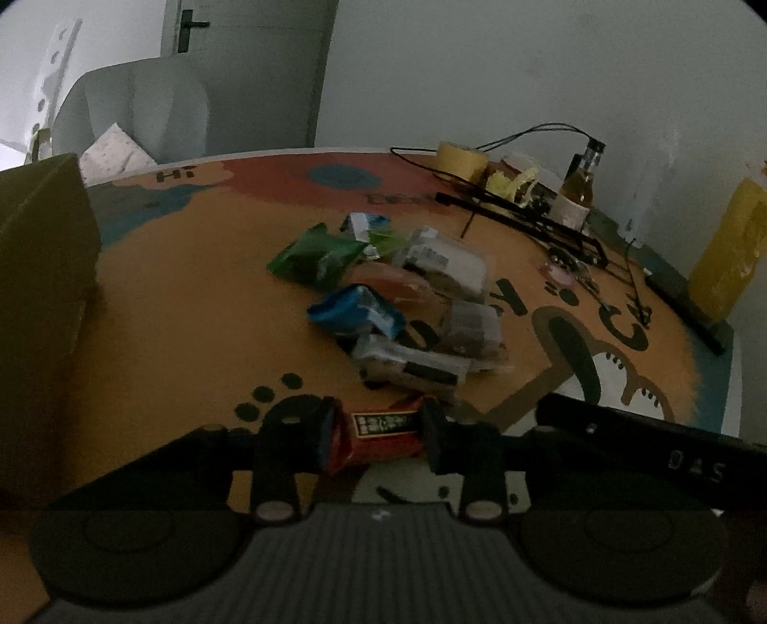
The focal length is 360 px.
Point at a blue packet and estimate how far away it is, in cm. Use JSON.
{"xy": [355, 312], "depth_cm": 19.8}
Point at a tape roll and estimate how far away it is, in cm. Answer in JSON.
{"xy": [462, 160], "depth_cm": 47.1}
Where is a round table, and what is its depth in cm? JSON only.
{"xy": [191, 297], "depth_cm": 22.0}
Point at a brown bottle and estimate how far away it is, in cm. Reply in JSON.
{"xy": [580, 192], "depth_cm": 40.6}
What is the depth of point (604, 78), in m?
0.538
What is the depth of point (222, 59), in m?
1.285
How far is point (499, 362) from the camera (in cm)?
22.4
